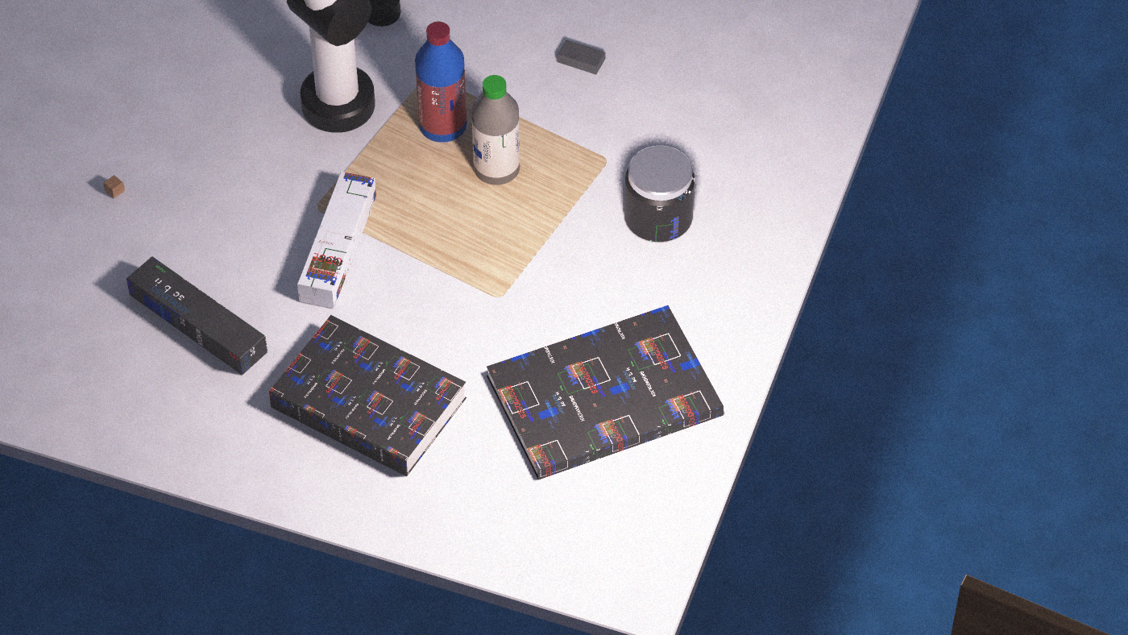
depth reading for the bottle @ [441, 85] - 389 centimeters
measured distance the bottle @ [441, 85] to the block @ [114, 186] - 44 centimeters
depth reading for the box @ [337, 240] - 383 centimeters
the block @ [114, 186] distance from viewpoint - 391 centimeters
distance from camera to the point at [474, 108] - 385 centimeters
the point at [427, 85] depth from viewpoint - 390 centimeters
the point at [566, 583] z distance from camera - 358 centimeters
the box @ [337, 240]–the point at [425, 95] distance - 23 centimeters
